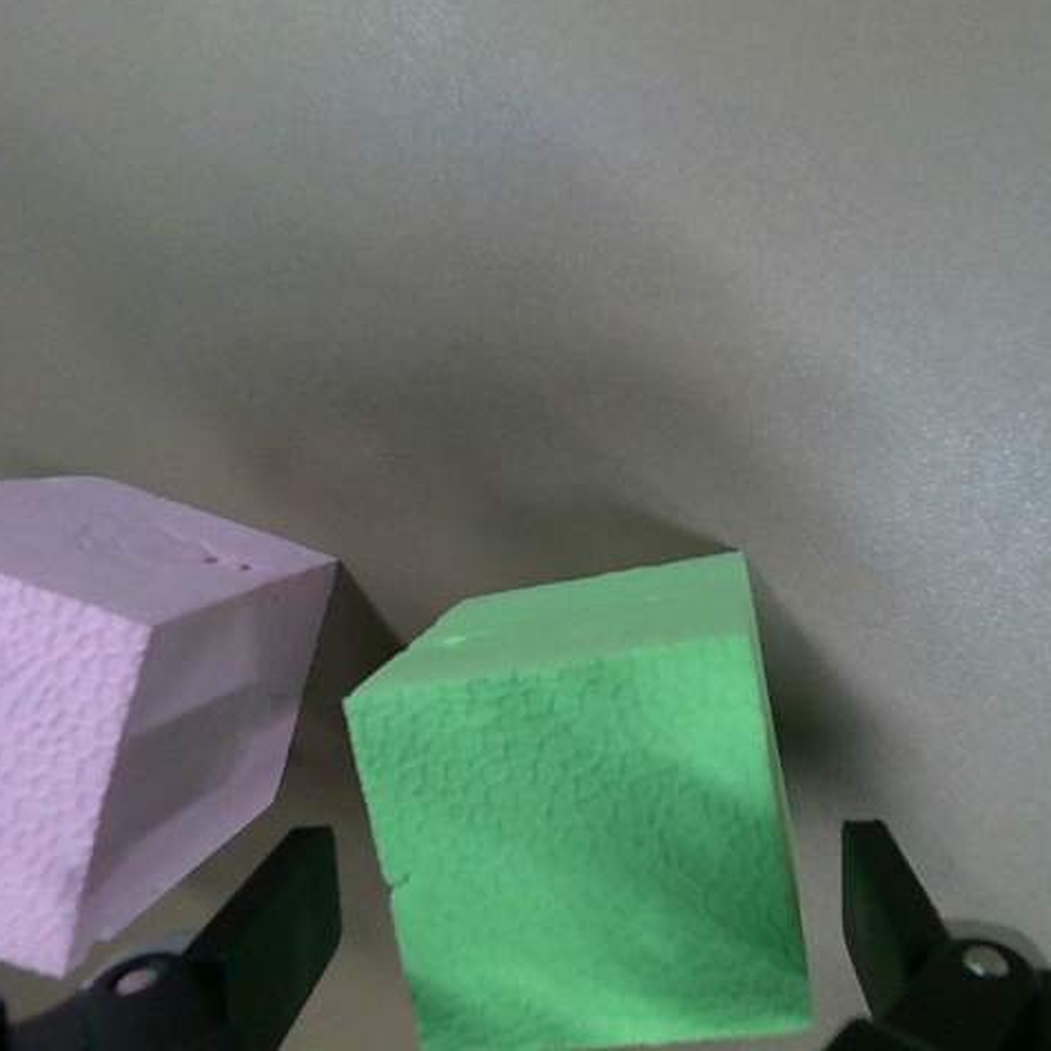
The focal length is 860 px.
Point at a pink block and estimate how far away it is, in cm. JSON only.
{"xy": [123, 630], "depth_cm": 12.3}
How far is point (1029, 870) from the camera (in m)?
0.17
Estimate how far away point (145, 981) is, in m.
0.10
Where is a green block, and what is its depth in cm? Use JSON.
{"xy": [566, 750], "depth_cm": 11.6}
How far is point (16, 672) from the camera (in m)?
0.12
